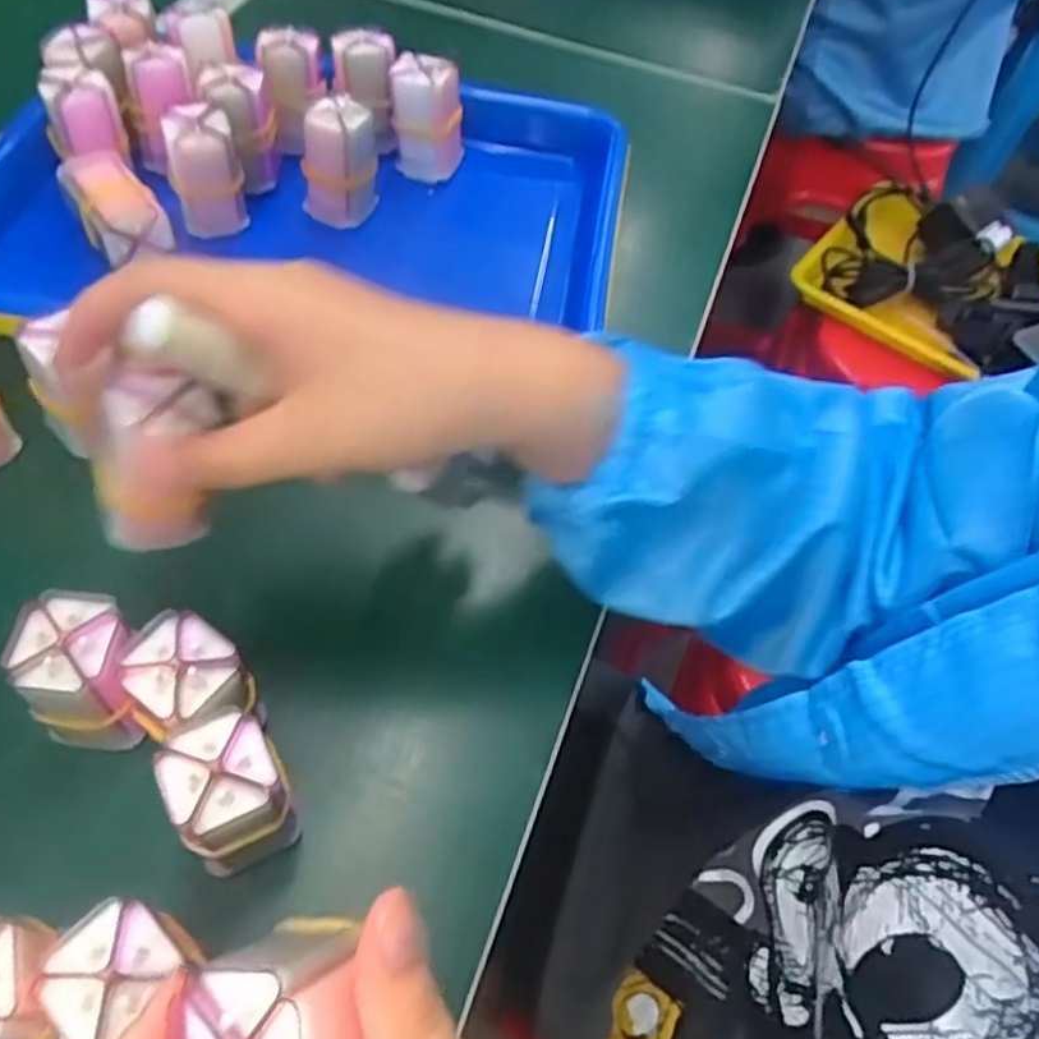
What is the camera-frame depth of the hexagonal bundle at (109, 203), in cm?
41.6
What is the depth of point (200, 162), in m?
0.41
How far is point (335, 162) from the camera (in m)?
0.42
